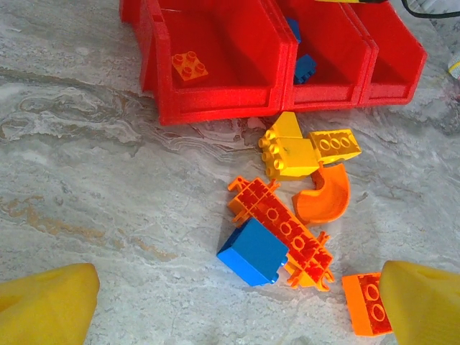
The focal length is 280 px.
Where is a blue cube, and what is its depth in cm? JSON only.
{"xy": [251, 251], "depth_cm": 20.4}
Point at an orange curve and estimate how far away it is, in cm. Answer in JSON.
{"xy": [325, 196], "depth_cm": 28.1}
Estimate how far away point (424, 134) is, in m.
0.434
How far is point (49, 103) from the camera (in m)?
0.225
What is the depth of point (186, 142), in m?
0.260
